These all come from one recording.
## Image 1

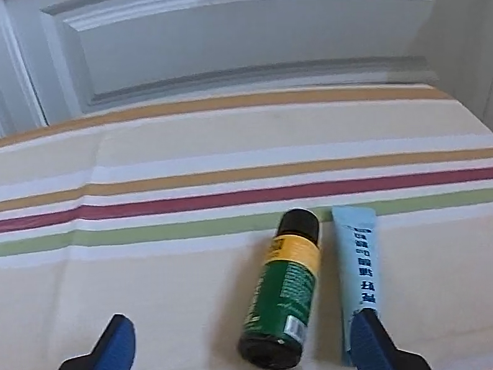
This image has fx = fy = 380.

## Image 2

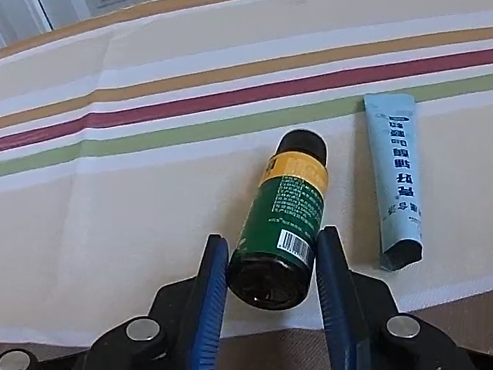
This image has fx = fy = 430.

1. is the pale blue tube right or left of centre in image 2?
right
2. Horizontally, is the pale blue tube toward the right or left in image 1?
right
